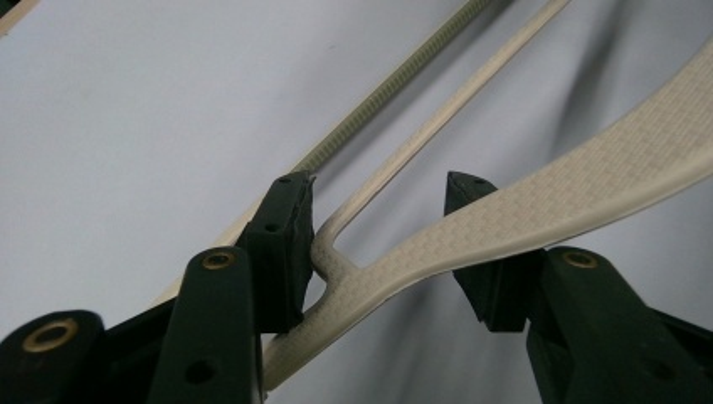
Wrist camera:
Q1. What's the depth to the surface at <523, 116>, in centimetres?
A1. Approx. 14.4 centimetres

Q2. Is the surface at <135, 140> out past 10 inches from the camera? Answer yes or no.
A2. No

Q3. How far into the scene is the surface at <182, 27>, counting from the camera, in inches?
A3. Approx. 9.0 inches

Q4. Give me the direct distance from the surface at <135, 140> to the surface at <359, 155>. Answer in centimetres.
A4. Approx. 12.4 centimetres

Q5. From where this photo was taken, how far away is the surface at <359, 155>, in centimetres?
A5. Approx. 15.4 centimetres

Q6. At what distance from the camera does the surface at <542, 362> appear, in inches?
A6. Approx. 2.7 inches

